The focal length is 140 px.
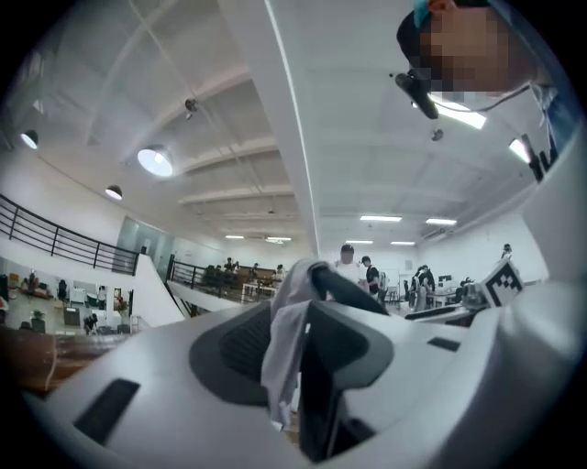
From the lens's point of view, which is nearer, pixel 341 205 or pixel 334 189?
pixel 334 189

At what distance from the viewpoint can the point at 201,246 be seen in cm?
605.2

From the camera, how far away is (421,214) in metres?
4.348

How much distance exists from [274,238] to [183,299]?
15.064 feet

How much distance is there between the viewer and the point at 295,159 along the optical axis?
1171 mm

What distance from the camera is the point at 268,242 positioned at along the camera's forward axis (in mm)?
6942

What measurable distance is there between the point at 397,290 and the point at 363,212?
450.3 cm

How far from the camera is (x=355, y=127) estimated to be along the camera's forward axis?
2.083 m

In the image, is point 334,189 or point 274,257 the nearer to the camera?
point 334,189

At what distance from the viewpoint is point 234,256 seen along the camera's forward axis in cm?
654.3

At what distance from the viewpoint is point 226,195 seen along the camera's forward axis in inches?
171.71

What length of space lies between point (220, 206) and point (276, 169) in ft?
10.469

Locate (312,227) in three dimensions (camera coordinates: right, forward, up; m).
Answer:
(0.393, 2.811, 0.116)

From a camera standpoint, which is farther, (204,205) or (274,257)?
(274,257)

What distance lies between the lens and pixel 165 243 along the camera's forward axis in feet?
15.248

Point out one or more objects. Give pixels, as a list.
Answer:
- garment (286, 340)

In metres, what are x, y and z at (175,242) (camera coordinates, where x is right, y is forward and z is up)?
(-5.321, 5.159, -0.411)

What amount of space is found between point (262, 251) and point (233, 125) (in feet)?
17.949
